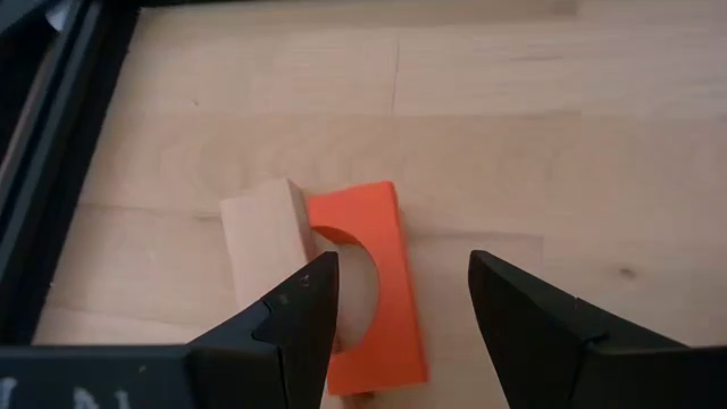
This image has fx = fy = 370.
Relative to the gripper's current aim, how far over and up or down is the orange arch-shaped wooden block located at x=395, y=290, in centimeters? left by 0.2 centimeters, down by 0.2 centimeters
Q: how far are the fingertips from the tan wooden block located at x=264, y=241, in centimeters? 5.3 centimeters
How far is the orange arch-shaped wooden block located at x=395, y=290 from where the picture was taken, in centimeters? 10.4 centimeters
